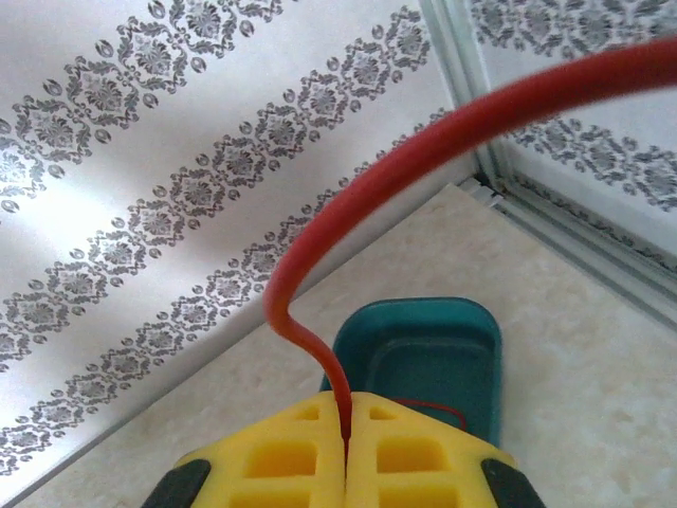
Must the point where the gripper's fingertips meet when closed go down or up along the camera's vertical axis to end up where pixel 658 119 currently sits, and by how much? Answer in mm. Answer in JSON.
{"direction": "up", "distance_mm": 143}

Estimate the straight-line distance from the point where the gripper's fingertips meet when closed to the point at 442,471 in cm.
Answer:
3.4

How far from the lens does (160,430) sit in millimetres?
560

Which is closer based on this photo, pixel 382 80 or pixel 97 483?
pixel 382 80

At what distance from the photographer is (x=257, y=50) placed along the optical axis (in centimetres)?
42.2

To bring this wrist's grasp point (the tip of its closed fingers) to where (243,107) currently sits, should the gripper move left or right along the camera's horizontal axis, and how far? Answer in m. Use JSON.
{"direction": "left", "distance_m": 0.103}

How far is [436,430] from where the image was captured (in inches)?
2.86

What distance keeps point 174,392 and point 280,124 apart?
1.322ft

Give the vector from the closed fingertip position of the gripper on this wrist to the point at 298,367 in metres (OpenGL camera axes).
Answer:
(-0.050, -0.100, -0.421)

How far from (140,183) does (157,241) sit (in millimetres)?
75

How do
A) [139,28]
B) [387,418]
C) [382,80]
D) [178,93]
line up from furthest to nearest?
[382,80]
[178,93]
[139,28]
[387,418]

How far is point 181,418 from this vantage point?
0.56 meters

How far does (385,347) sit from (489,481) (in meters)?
0.41

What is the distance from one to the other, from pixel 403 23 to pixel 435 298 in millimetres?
305

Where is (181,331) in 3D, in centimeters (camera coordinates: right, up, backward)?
(-21.8, -10.1, -57.5)

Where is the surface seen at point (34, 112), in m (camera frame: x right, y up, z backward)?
(-0.283, 0.135, -0.382)

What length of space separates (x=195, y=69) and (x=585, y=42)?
0.35m

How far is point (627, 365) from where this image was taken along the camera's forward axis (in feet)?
1.14

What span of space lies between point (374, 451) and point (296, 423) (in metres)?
0.02

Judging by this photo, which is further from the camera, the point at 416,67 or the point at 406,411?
the point at 416,67

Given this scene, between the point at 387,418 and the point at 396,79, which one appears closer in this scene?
the point at 387,418

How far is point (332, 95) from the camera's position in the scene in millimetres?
475

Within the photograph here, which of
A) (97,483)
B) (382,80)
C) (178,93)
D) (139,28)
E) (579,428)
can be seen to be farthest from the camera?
(97,483)

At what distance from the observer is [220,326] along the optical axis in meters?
0.59

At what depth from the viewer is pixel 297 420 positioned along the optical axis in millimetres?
76

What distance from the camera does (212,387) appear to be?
0.56m

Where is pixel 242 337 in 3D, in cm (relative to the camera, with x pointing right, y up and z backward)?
(-14.2, -11.6, -61.5)
